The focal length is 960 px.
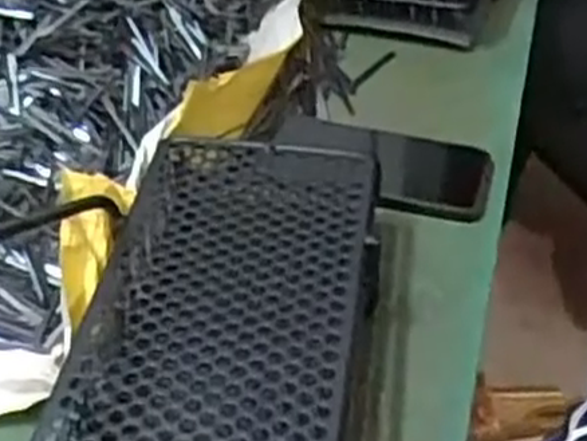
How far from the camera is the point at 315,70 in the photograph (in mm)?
843

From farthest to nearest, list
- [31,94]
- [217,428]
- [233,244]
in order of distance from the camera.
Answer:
[31,94] > [233,244] > [217,428]

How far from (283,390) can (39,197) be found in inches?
10.32

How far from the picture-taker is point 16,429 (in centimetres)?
54.7

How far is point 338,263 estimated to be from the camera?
552 mm

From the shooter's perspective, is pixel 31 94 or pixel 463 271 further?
pixel 31 94

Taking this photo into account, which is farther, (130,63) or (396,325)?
(130,63)

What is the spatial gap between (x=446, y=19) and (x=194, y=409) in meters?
0.515

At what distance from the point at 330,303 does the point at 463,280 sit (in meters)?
0.143

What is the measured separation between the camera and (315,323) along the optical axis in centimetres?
51.5

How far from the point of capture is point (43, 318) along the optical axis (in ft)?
1.932

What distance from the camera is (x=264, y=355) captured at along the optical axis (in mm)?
497

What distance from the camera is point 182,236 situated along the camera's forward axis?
1.877 feet

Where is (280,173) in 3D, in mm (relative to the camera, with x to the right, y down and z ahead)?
(-8, -30, 617)

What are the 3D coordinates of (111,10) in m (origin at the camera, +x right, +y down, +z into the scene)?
(-0.157, -0.181, 0.812)

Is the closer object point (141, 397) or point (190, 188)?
point (141, 397)

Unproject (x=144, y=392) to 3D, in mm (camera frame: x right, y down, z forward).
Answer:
(-74, 84, 483)

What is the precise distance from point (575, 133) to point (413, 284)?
0.466m

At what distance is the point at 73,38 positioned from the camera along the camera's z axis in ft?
2.593

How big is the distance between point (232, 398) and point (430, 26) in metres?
0.495

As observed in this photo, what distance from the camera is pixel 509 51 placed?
87.2cm

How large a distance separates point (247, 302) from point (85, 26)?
0.374m

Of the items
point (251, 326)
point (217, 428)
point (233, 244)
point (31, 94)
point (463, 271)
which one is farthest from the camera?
point (31, 94)
